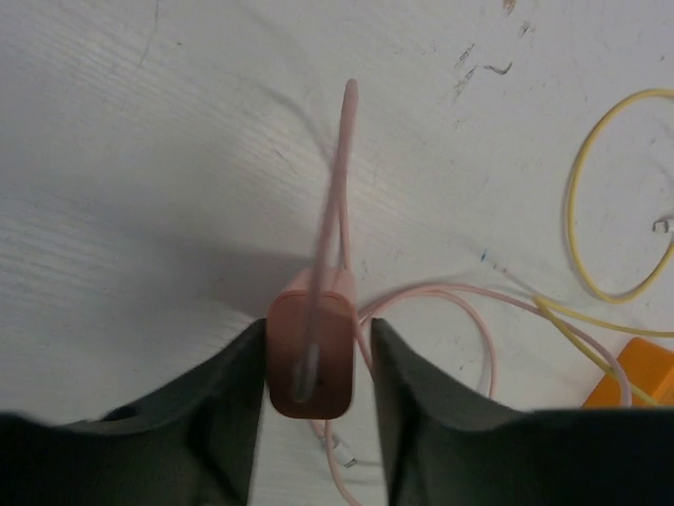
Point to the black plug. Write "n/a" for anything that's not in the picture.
n/a
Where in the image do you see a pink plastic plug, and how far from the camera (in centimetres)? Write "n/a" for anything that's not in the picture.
[311, 349], 12 cm
